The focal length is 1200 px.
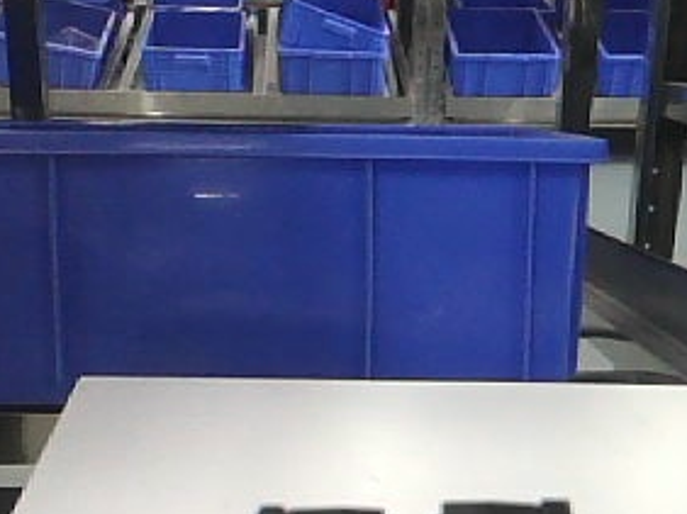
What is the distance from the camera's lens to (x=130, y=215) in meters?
0.732

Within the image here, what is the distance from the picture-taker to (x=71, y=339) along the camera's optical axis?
748 mm

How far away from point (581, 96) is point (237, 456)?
99.2 centimetres

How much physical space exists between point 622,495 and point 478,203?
9.10 inches

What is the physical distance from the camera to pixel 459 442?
605mm

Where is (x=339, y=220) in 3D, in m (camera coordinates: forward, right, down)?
(0.731, -0.003, -0.022)

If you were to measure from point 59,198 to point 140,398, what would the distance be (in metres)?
0.151

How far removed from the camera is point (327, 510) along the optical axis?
0.113 m

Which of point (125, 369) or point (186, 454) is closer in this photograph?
point (186, 454)

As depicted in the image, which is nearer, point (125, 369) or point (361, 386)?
point (361, 386)

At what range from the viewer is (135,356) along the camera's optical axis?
0.749 m

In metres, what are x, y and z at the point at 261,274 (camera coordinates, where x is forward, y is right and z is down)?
(0.738, -0.050, 0.011)

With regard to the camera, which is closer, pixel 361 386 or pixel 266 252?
pixel 361 386

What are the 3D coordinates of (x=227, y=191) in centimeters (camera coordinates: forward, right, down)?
(72.8, -7.0, -3.9)

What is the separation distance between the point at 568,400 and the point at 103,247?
29.3 cm

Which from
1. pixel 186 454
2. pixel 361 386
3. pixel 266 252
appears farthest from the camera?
pixel 266 252

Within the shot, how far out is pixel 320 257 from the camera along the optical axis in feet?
2.415

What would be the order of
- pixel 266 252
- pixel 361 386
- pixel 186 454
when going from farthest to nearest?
pixel 266 252
pixel 361 386
pixel 186 454

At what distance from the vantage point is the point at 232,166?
2.377 feet

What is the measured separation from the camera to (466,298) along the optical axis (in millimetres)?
741

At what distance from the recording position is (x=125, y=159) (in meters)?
0.724

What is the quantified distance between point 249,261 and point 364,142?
0.331 feet

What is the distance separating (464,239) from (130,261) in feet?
0.666
